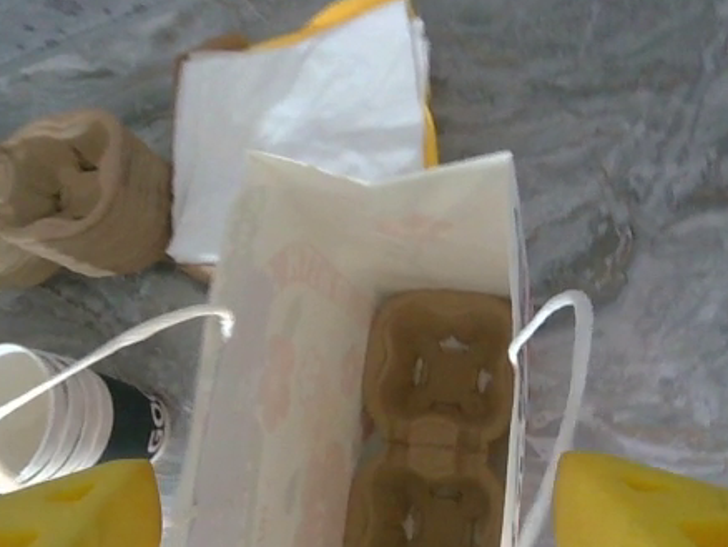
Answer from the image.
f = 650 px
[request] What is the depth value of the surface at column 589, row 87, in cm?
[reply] 51.8cm
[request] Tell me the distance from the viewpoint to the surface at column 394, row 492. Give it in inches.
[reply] 17.6in
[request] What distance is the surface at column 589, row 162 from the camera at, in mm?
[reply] 501mm
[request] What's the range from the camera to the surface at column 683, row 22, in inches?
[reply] 20.1in
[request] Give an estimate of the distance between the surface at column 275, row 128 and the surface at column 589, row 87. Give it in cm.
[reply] 25.7cm
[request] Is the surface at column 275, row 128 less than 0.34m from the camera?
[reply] No
